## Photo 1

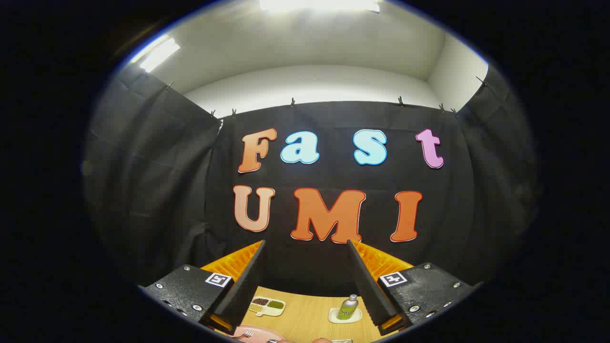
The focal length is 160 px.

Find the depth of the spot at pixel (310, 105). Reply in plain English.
The picture puts the spot at pixel (310, 105) at a depth of 973 millimetres.
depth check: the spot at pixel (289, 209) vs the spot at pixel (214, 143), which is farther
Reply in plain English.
Of the spot at pixel (289, 209) and the spot at pixel (214, 143), the one sitting further away is the spot at pixel (214, 143).
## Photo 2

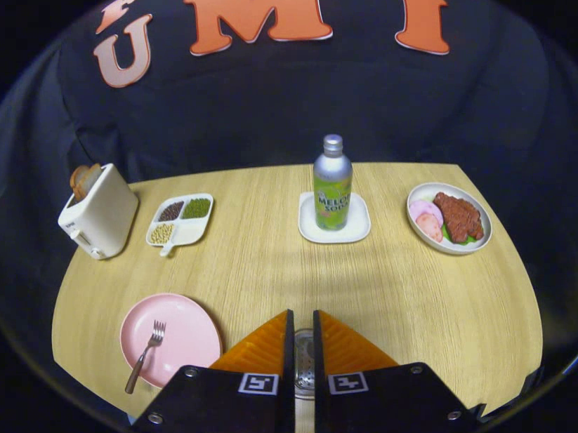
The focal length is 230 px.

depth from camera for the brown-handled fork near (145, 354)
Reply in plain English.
The brown-handled fork near (145, 354) appears at a camera distance of 261 millimetres.
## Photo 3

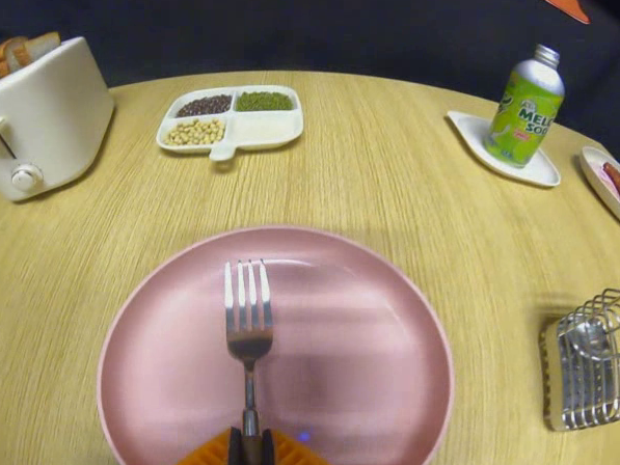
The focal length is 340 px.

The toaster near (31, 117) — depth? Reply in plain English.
From where the picture was taken, the toaster near (31, 117) is about 217 millimetres away.
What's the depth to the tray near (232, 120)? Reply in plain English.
The z-distance from the camera to the tray near (232, 120) is 356 millimetres.
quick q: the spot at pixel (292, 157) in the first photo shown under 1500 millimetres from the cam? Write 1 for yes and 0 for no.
1
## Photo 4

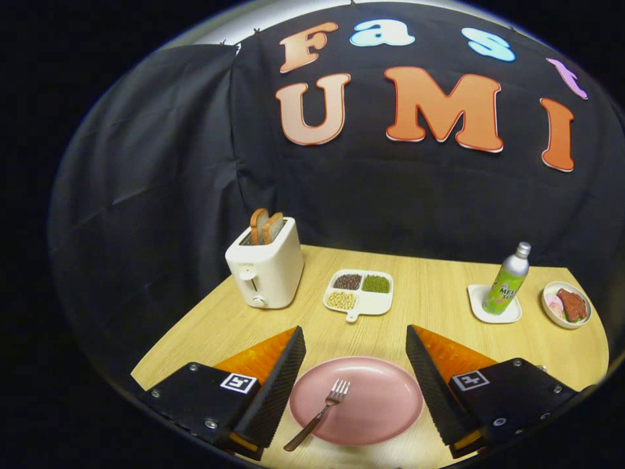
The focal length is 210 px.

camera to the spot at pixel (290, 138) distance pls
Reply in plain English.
The spot at pixel (290, 138) is at a depth of 726 millimetres.
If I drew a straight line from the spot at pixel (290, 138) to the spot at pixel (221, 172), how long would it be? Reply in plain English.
In the real scene, the spot at pixel (290, 138) and the spot at pixel (221, 172) are separated by 332 millimetres, point to point.
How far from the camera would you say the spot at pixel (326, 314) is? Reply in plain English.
Measured from the camera, the spot at pixel (326, 314) is 440 millimetres away.
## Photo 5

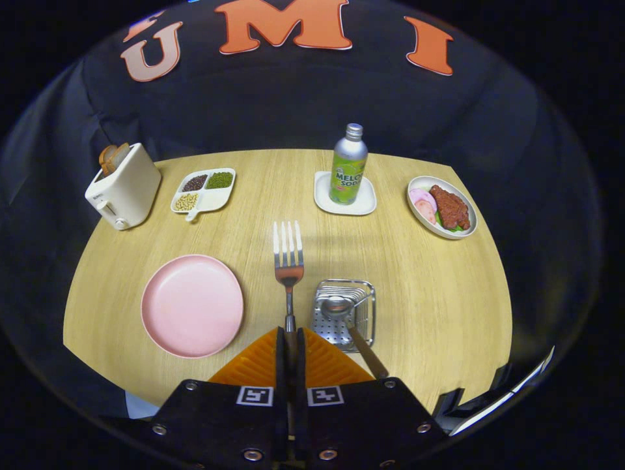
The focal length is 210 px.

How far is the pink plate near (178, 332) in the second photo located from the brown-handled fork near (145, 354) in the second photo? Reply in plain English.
The actual distance between the pink plate near (178, 332) in the second photo and the brown-handled fork near (145, 354) in the second photo is close to 91 millimetres.
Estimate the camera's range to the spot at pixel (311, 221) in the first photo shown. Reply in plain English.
The camera's distance to the spot at pixel (311, 221) in the first photo shown comes out to 746 millimetres.
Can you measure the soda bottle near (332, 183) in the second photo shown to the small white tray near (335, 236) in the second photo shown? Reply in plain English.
The actual distance between the soda bottle near (332, 183) in the second photo shown and the small white tray near (335, 236) in the second photo shown is close to 129 millimetres.
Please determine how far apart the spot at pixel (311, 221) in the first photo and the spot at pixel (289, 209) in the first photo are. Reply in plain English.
From the spot at pixel (311, 221) in the first photo to the spot at pixel (289, 209) in the first photo it is 136 millimetres.
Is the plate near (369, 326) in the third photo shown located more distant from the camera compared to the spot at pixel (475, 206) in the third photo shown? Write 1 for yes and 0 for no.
0
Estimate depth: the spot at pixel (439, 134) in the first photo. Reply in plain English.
The z-distance from the camera to the spot at pixel (439, 134) in the first photo is 699 millimetres.
